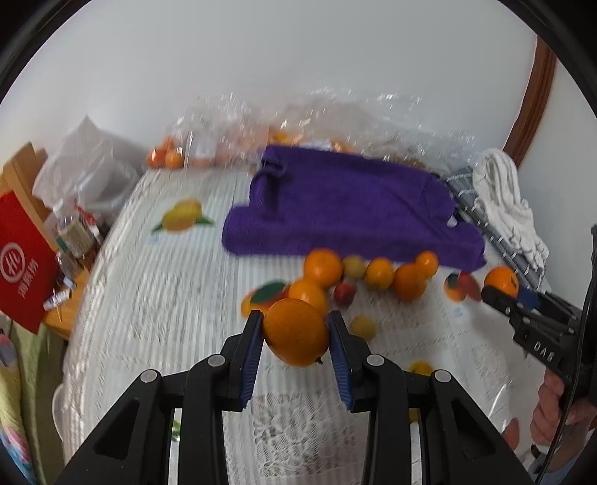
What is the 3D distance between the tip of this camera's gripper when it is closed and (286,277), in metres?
0.106

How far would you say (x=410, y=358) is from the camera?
0.188 m

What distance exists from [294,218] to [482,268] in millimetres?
315

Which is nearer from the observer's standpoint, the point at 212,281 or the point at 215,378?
the point at 215,378

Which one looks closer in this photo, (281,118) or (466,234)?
(466,234)

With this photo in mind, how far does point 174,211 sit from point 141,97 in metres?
0.333

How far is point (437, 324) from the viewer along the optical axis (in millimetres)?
215

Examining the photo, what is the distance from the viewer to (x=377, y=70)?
0.334m

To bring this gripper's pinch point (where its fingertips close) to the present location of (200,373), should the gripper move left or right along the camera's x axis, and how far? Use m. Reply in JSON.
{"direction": "left", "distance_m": 0.031}

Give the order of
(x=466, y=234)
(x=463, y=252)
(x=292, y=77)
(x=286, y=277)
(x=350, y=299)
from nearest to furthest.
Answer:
(x=350, y=299), (x=286, y=277), (x=463, y=252), (x=466, y=234), (x=292, y=77)

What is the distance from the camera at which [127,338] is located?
16.5cm

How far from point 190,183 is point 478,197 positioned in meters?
0.540

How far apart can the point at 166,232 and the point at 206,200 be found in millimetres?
75

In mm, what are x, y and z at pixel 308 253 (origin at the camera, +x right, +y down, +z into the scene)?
(14, -4, 248)

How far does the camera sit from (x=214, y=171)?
34.7 cm

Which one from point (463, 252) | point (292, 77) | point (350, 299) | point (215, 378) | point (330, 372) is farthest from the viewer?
point (292, 77)

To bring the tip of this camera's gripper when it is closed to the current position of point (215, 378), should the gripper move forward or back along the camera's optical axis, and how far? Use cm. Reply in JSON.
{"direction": "back", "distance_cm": 6.4}

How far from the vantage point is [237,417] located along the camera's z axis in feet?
0.464

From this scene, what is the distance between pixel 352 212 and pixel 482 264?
0.240 m

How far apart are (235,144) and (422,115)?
0.436 meters

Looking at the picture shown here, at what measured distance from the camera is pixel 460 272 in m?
0.270

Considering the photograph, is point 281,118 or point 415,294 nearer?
point 415,294

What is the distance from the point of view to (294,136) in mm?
370

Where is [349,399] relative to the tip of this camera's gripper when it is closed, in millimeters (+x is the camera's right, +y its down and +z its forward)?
(18, 12, -67)

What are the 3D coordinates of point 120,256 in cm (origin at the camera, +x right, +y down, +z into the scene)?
(-21.3, 0.0, 22.2)

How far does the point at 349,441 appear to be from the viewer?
0.437 ft

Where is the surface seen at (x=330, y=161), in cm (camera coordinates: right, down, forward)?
(6.2, -16.6, 37.1)
